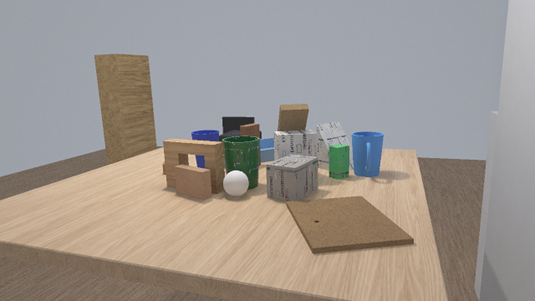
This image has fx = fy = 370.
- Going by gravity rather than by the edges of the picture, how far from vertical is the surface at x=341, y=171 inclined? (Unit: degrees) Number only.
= 0
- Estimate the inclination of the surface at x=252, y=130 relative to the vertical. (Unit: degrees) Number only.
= 1
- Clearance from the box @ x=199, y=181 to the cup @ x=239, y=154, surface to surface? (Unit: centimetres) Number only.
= 6.3
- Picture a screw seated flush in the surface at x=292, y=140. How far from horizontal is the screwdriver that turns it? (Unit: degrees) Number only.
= 0
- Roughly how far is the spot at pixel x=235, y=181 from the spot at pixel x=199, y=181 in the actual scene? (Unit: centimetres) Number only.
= 7.9
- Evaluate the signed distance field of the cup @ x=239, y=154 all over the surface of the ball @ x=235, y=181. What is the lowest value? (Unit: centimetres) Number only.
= 0.8
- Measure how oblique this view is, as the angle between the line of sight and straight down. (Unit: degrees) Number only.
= 78
